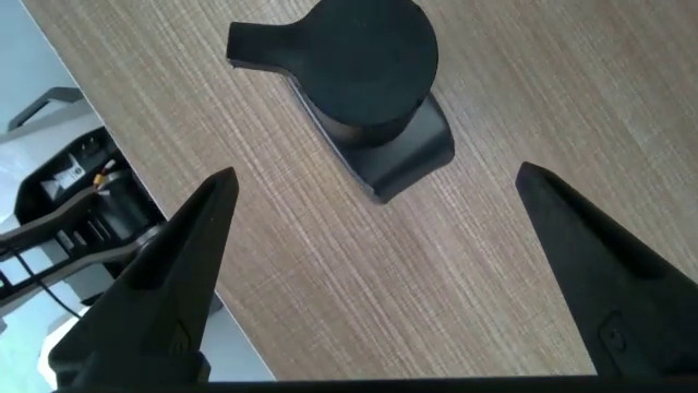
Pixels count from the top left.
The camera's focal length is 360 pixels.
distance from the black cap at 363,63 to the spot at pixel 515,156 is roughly 6.4 inches
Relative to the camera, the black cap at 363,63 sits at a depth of 3.2 inches.
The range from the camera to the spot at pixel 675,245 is 8.4 inches.
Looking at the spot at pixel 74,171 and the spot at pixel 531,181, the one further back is the spot at pixel 74,171.
